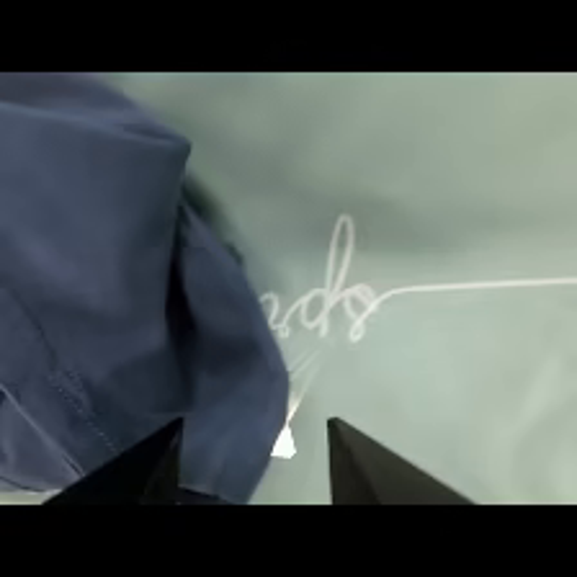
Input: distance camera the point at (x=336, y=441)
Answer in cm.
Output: roughly 18.1 cm
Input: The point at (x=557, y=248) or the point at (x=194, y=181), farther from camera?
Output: the point at (x=194, y=181)
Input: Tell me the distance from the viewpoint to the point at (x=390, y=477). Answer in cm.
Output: roughly 14.5 cm
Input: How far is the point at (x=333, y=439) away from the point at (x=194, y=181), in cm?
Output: roughly 11.1 cm
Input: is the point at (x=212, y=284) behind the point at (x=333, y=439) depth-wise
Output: yes
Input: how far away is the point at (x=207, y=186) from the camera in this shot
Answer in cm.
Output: roughly 22.5 cm
